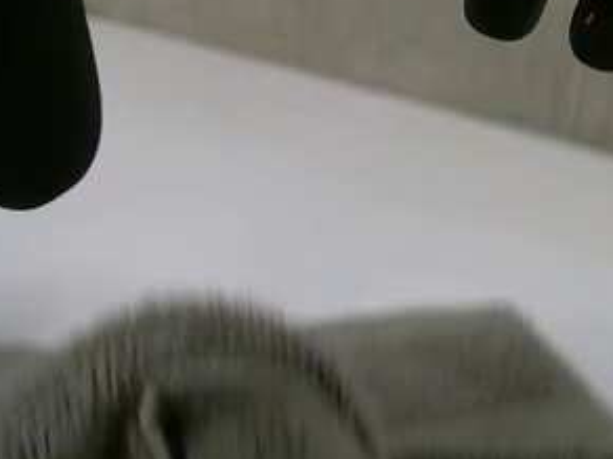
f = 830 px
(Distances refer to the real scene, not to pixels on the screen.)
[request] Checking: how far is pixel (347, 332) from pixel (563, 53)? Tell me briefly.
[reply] That's roughly 348 millimeters.
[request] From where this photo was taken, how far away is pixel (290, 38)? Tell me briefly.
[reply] Around 750 millimeters.
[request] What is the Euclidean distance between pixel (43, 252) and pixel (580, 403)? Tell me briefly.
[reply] Around 261 millimeters, point to point.
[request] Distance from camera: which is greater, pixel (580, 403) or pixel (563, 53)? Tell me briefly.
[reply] Pixel (563, 53), I'd say.
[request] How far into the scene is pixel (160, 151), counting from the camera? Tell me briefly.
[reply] Roughly 551 millimeters.
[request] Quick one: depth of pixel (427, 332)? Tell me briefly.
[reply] About 370 millimeters from the camera.
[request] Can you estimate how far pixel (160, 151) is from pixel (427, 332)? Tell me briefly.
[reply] They're about 254 millimeters apart.
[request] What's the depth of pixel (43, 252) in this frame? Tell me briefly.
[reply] 420 millimeters or so.
